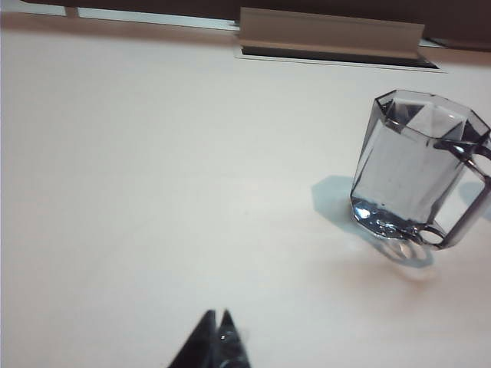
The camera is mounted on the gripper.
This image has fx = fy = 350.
**Question:** How far left or right of the fingertips is the smoky-grey faceted mug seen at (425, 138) (centimeters)? A rough figure will do. Write numbers in words.
**Answer:** Twelve centimetres to the right

**Question:** Given the gripper's current pointing direction, how far ahead of the fingertips is the smoky-grey faceted mug (centimeters)? A rough figure will do. Write numbers in words.
**Answer:** Fifteen centimetres

